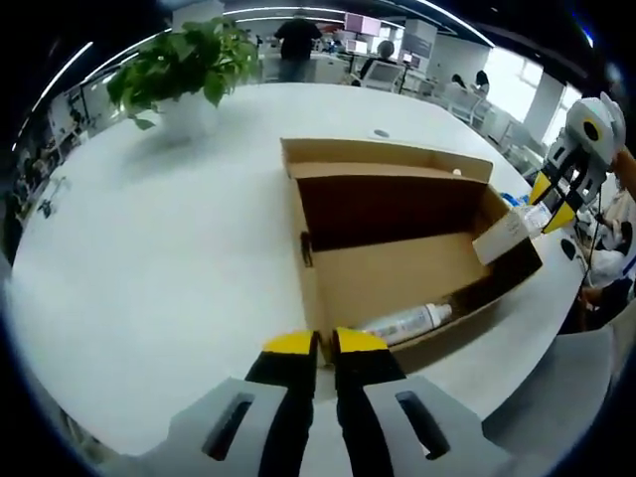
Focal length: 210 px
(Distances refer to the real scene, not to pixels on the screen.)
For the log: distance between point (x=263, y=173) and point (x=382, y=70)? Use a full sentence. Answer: Point (x=382, y=70) lies at a distance from point (x=263, y=173) of about 240.9 centimeters.
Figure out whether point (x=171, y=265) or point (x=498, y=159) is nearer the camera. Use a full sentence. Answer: Looking at point (x=498, y=159) and point (x=171, y=265), the camera sits closer to point (x=171, y=265).
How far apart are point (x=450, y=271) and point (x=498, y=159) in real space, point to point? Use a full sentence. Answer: Measured in 3D, the distance from point (x=450, y=271) to point (x=498, y=159) is 73.7 centimeters.
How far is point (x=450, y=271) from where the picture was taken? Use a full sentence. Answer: From the viewpoint of this photo, point (x=450, y=271) is 24.1 centimeters away.
